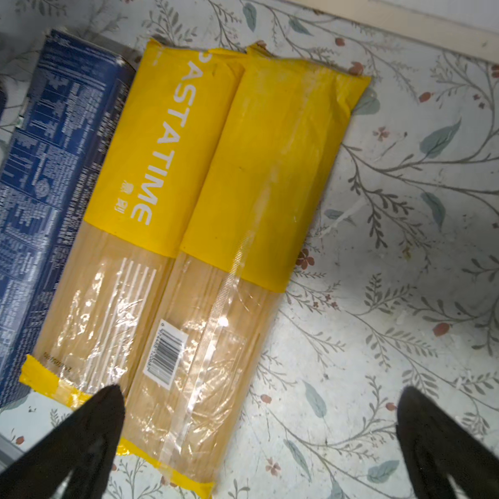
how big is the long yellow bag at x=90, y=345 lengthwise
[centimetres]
Approximately 25.7 cm

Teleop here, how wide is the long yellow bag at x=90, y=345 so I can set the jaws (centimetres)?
Approximately 7.5 cm

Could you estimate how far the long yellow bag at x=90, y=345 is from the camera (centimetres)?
Approximately 20.4 cm

